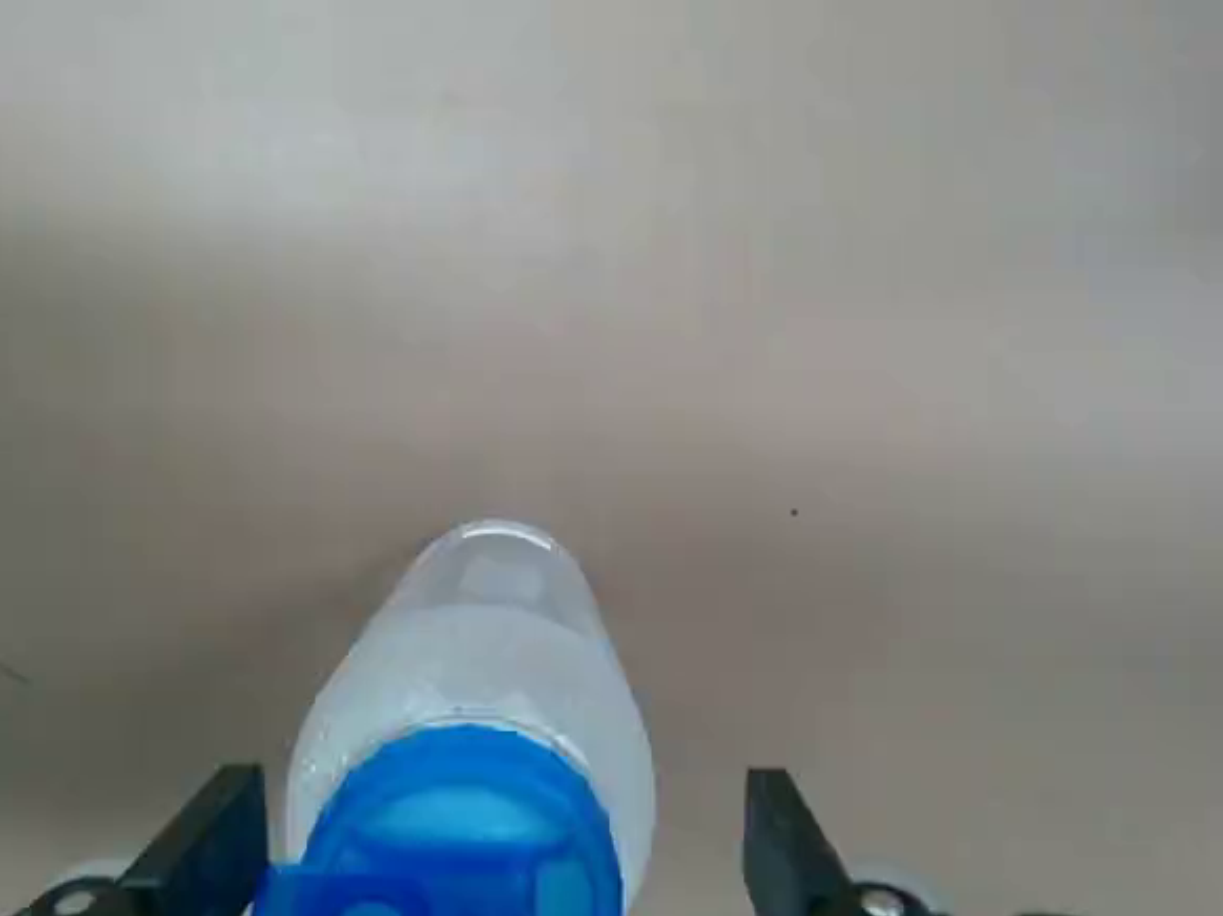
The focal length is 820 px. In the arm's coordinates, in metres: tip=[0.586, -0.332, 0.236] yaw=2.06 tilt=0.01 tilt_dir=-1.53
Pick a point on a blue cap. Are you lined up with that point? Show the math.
Blue cap: pixel (454, 883)
Going straight down, the gripper lands at: (511, 780)
Error right in the picture ≈ -0.005 m
Error up in the picture ≈ 0.001 m
Picture right, in the arm's axes = (cos(yaw), sin(yaw)) = (cos(2.06), sin(2.06)) = (-0.470, 0.883)
Picture up, in the arm's axes = (-sin(yaw), cos(yaw)) = (-0.883, -0.470)
Move = error right · picture right + error up · picture up = -0.005 · (-0.470, 0.883) + 0.001 · (-0.883, -0.470) = (0.001, -0.005) m
New position = tip + move = (0.586, -0.332) + (0.001, -0.005) = (0.587, -0.337) m
Length of the move = √(0.001² + (-0.005)²) = 0.005 m
Lined up (within 0.02 m)? 0.005 < 0.02, so yes
